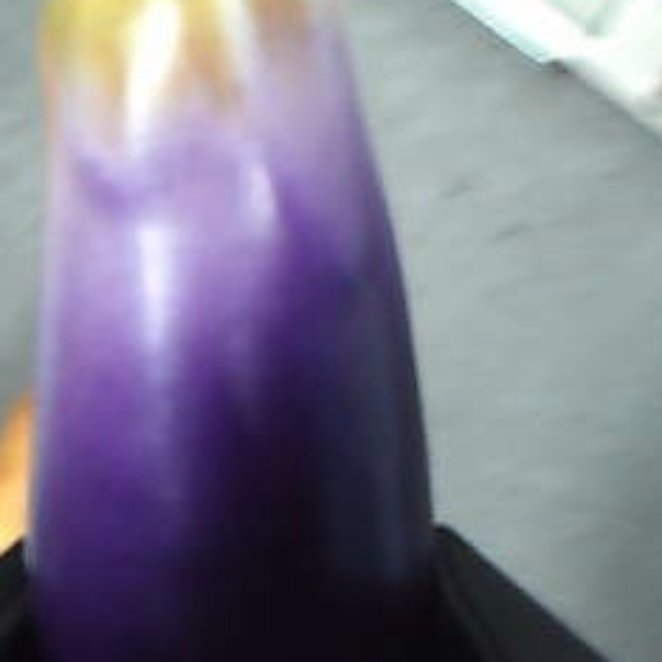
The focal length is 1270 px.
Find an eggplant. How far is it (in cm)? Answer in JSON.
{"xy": [232, 601], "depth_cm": 8.5}
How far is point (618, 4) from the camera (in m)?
0.398
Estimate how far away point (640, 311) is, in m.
0.436
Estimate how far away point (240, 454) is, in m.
0.086
